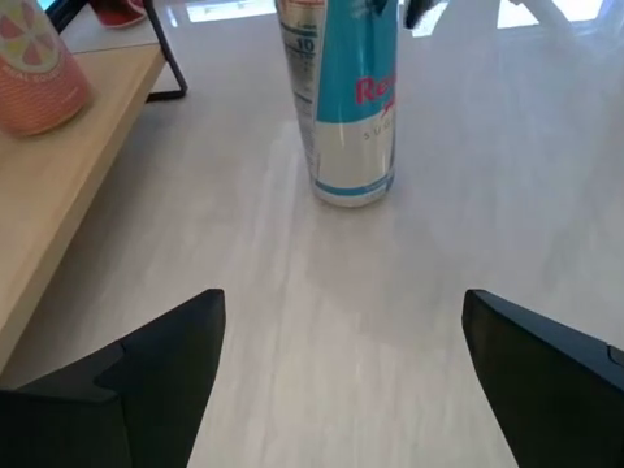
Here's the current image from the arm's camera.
**At what distance from the camera does the glossy blue can at pixel (x=347, y=102) appear? [mm]**
About 195 millimeters

**From the camera, how far is the spot at (x=411, y=42)? [mm]**
About 354 millimeters

**How far off is the spot at (x=588, y=260) from whoever took this picture? [mm]**
About 214 millimeters

**How far away from the viewer does the spot at (x=618, y=193) sit? [mm]**
About 236 millimeters

**How far back from the lens is the spot at (x=148, y=229)? [mm]**
About 267 millimeters

**dist the spot at (x=588, y=260) to the glossy blue can at pixel (x=347, y=102)? [mm]**
About 143 millimeters

**distance from the spot at (x=148, y=229) to the spot at (x=113, y=152)? [mm]**
About 53 millimeters

